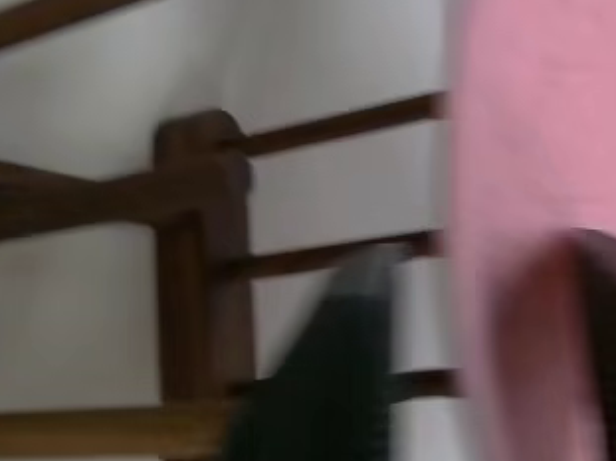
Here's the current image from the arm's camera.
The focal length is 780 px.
What's the camera depth reading for the surface at [577, 125]? I need it in m. -> Looks like 0.102 m.
From this vantage point, how far off is the surface at [559, 147]? I need it in m. -> The depth is 0.099 m.
Length of the straight line joining the surface at [559, 147] and the surface at [529, 206]? I need it in m. -> That's roughly 0.012 m.
How far away from the viewer does the surface at [581, 218] sit? I need it in m. -> That's 0.101 m.
What's the depth to the surface at [545, 68]? I need it in m. -> The surface at [545, 68] sits about 0.098 m away.
the depth at the surface at [545, 353]? I need it in m. -> That's 0.088 m.
